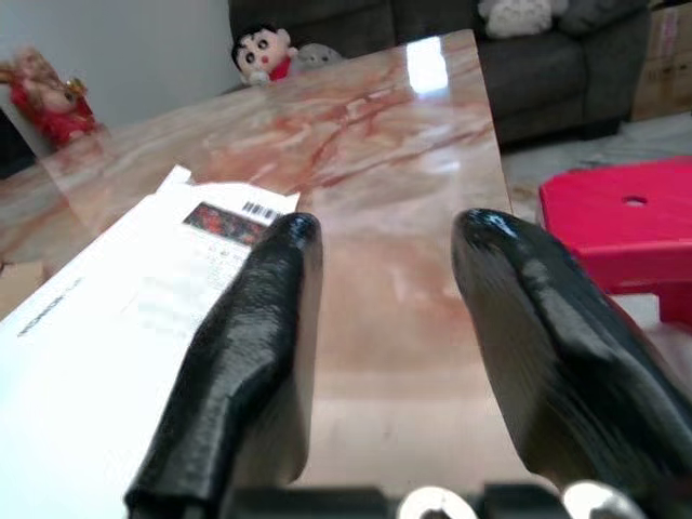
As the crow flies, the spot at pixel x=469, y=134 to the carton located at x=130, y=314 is 272 mm.
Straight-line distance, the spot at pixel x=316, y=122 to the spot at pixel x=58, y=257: 291 mm.
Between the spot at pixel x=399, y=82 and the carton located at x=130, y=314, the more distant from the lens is the spot at pixel x=399, y=82.
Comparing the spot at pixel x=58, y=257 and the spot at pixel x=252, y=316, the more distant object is the spot at pixel x=58, y=257.
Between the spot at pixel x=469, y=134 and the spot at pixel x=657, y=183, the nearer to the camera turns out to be the spot at pixel x=469, y=134.
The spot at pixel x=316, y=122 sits 499 mm from the camera.
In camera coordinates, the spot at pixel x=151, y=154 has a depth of 630 mm.
